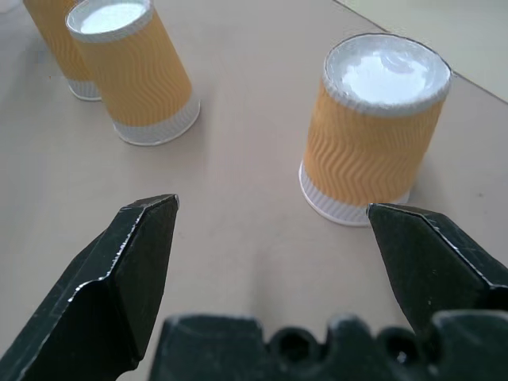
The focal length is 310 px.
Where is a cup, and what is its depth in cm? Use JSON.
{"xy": [383, 90], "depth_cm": 13.7}
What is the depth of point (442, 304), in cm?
6.8
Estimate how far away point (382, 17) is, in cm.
32.2
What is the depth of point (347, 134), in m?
0.147
